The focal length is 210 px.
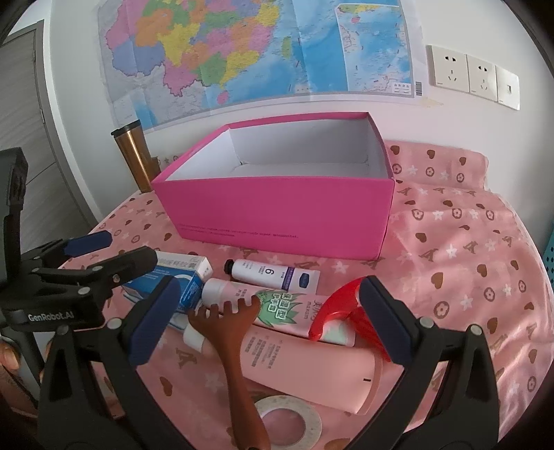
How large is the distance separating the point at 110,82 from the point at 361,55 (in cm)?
77.8

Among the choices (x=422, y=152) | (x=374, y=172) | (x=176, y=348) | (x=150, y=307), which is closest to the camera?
(x=150, y=307)

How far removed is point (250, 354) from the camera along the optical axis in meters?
0.137

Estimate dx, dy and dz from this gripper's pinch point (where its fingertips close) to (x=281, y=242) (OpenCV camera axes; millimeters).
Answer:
(14, -7, 114)

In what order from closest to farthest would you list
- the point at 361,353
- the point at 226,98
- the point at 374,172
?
the point at 361,353 < the point at 374,172 < the point at 226,98

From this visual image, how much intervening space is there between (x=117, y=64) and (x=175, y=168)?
1.886ft

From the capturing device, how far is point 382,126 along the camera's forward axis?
0.343m

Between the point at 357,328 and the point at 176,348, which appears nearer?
the point at 357,328

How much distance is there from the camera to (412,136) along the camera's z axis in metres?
0.326

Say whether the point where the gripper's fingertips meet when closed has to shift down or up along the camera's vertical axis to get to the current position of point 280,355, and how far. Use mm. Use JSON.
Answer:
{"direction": "down", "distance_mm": 67}

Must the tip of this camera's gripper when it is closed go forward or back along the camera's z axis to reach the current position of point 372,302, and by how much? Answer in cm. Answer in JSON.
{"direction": "back", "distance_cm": 4.3}

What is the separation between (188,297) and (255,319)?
0.216 ft

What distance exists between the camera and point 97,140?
70.6 cm

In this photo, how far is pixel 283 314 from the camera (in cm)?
16.6

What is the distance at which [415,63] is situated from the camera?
9.34 inches

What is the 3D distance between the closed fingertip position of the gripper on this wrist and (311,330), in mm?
64

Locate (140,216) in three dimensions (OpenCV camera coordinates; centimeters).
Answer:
(-27.7, -0.1, 40.2)

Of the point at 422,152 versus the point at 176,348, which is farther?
the point at 422,152

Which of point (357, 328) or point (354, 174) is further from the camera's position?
point (354, 174)

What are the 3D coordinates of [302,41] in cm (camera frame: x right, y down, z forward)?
(6.4, -32.6, 29.3)

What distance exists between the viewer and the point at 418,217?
0.785ft

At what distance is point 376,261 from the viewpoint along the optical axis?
21.3 cm

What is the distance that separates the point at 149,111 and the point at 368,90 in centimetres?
58.6

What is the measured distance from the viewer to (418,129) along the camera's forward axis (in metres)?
0.313

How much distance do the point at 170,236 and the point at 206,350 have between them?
0.224 m

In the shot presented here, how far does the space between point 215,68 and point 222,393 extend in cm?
54.7

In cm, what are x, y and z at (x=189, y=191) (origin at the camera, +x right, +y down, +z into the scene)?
(-9.2, -3.0, 23.7)
